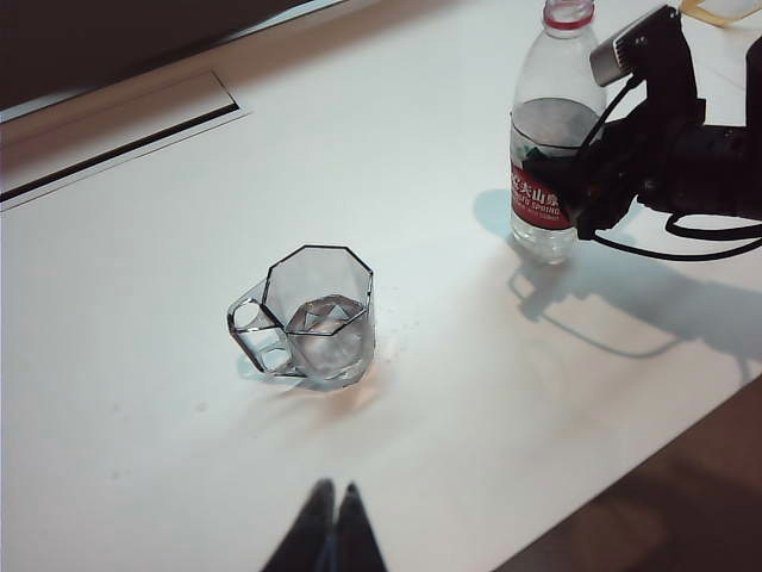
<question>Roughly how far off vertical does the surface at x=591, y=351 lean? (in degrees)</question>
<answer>90</answer>
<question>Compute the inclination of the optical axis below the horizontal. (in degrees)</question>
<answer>55</answer>
